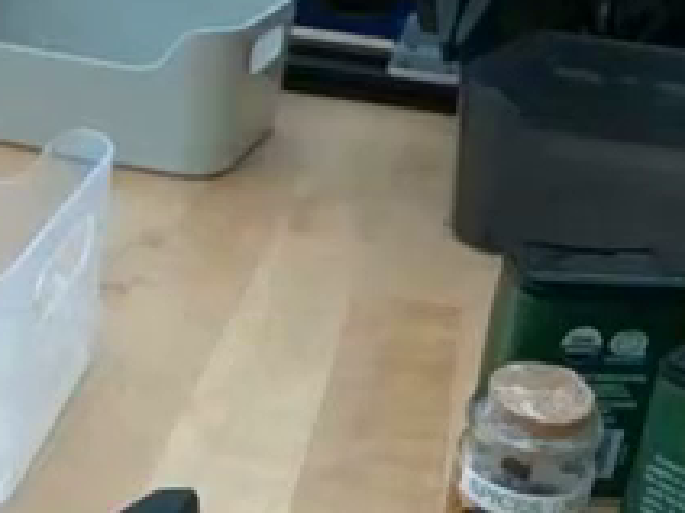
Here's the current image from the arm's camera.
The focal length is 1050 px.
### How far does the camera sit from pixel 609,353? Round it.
32 centimeters

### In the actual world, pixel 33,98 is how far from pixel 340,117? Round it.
21 centimeters

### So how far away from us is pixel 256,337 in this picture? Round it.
42 centimeters

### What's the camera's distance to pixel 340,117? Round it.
69 centimeters

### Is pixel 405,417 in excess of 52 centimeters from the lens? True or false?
false

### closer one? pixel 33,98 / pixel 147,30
pixel 33,98

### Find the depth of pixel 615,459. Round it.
34 centimeters

